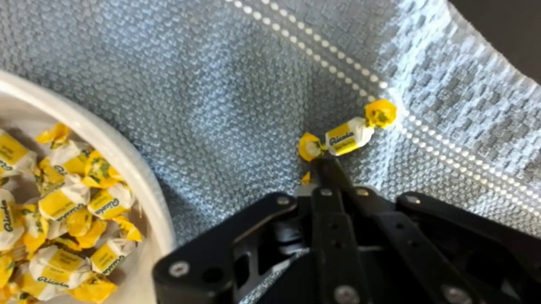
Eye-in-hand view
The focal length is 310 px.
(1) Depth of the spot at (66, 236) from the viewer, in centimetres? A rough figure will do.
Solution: ~16 cm.
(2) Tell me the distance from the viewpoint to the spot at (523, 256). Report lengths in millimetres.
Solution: ~91 mm.
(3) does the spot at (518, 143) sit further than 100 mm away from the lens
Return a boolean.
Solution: True
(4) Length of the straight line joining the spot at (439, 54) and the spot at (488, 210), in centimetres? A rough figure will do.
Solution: ~11 cm.
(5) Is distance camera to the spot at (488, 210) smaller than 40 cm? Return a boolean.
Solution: True
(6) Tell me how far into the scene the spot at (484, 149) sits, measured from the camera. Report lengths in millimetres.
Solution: ~192 mm.
